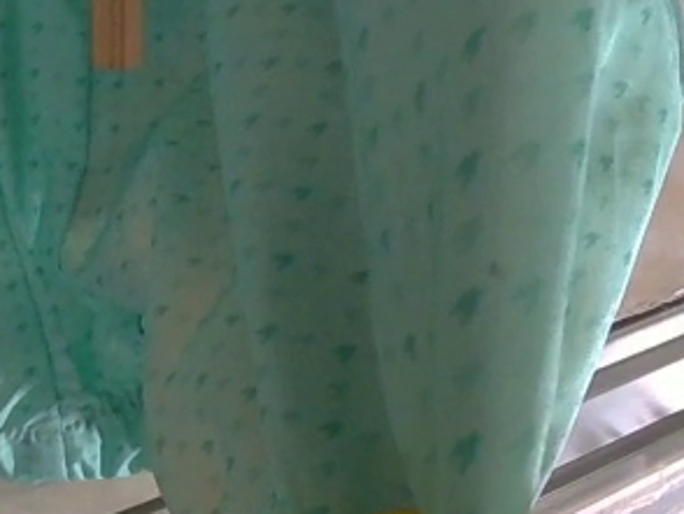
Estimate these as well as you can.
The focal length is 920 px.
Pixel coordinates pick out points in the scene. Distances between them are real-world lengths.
distance from the spot at pixel column 482, row 173 to the spot at pixel column 19, row 240 is roughly 0.159 m
distance from the spot at pixel column 494, row 354 to the spot at pixel column 468, row 422 is roughly 0.006 m
distance from the spot at pixel column 515, row 333 to the spot at pixel column 552, row 117 is roughly 0.018 m
